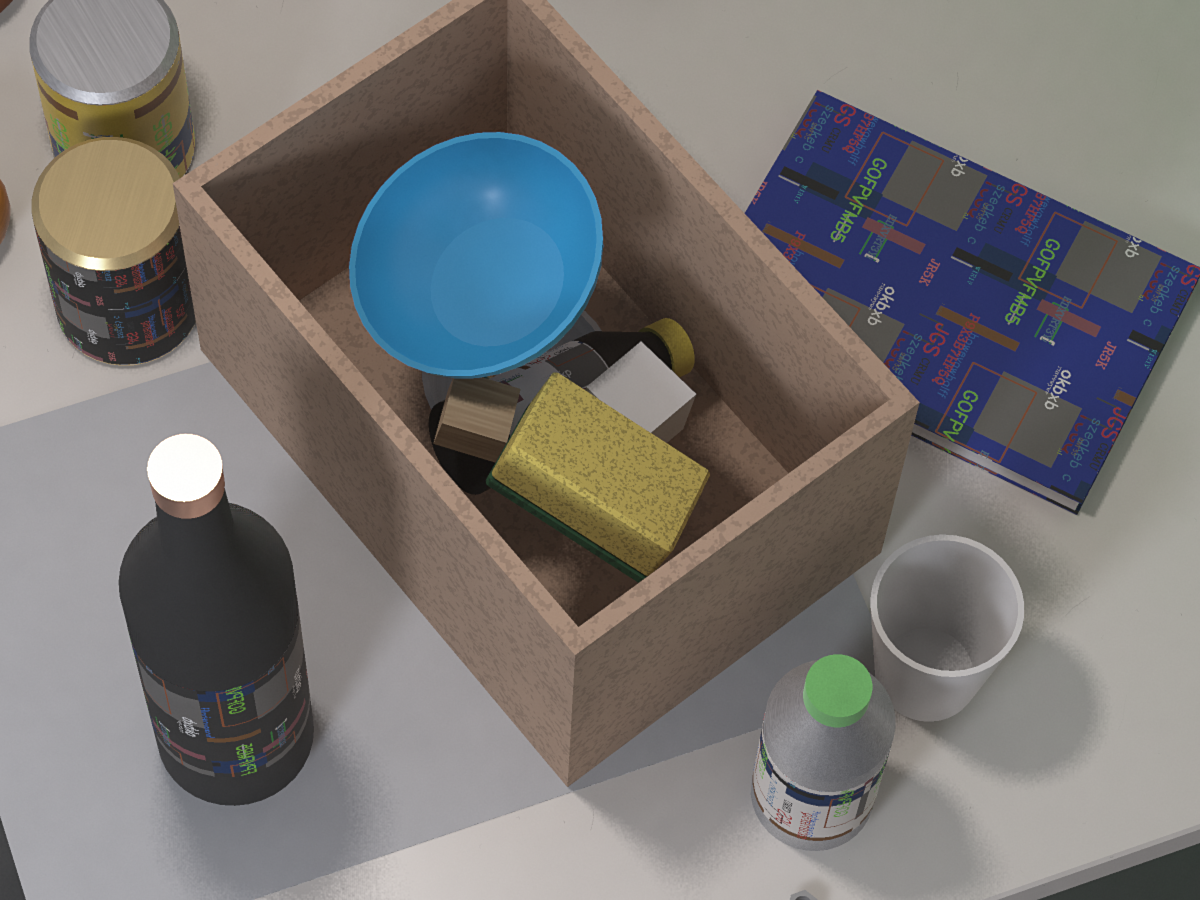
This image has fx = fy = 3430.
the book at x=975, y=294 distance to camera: 6 ft
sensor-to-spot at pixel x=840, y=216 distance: 6 ft
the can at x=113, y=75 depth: 6 ft
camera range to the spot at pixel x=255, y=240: 5 ft
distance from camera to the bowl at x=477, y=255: 5 ft
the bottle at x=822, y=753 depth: 5 ft
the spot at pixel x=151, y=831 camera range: 5 ft
